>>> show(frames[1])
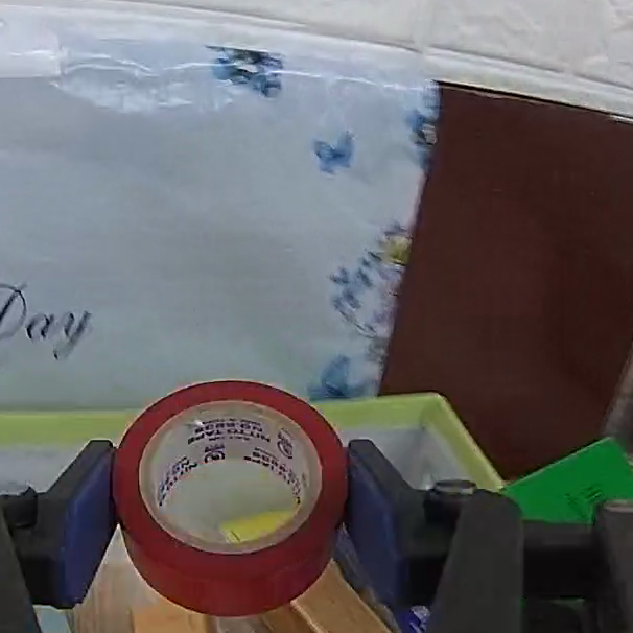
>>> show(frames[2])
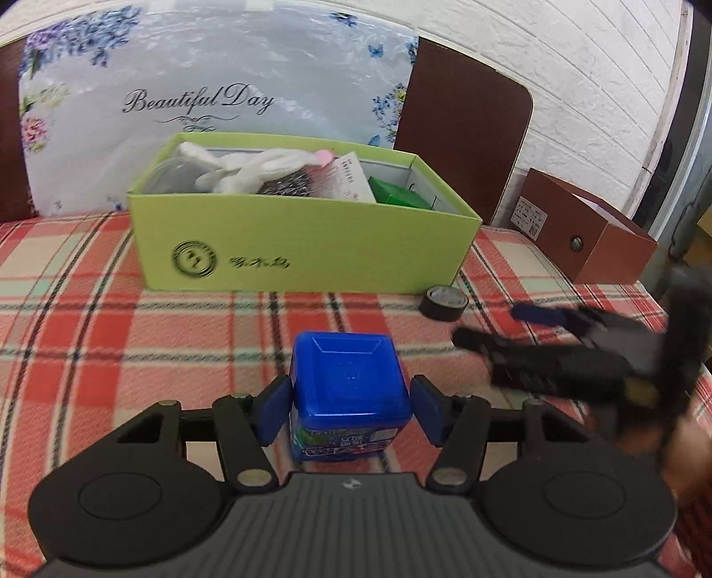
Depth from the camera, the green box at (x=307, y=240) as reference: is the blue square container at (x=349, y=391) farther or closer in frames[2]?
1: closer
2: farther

1

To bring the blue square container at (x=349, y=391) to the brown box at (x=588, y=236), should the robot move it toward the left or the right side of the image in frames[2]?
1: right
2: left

1

